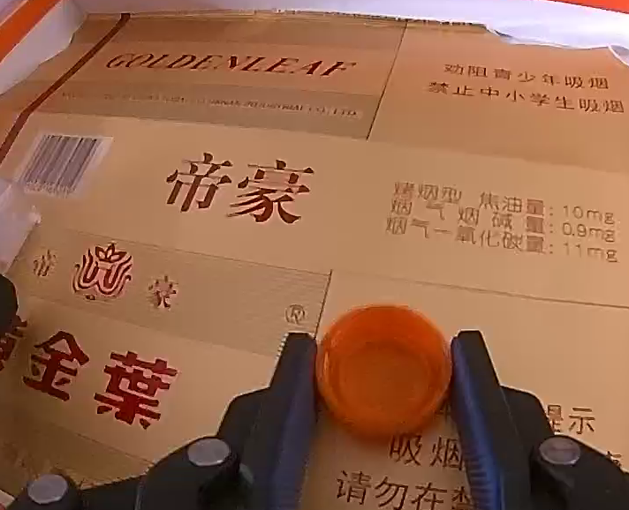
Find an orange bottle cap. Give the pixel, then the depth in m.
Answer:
(386,373), 0.119 m

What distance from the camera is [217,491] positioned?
0.242 ft

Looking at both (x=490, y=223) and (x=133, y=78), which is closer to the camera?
(x=490, y=223)

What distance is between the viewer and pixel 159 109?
19.6cm

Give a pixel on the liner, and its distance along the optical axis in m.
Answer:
(483, 210), 0.151 m

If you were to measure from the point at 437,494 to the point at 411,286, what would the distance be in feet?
0.180

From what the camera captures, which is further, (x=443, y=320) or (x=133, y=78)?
(x=133, y=78)

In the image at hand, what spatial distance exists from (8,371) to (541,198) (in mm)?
169

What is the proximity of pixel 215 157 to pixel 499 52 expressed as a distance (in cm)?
12.0

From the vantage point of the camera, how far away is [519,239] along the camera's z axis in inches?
5.66

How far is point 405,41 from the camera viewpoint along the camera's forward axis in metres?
0.208

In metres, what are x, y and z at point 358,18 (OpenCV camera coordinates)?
(0.017, -0.104, 0.222)

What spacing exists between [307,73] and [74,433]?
0.151 meters

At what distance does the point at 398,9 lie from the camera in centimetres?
21.5

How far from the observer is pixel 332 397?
11.7 centimetres

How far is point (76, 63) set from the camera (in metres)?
0.232

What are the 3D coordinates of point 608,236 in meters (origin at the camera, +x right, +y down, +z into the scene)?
(0.084, -0.004, 0.140)

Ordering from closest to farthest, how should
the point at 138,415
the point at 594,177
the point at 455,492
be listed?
the point at 455,492, the point at 138,415, the point at 594,177

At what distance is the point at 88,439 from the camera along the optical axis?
0.427ft
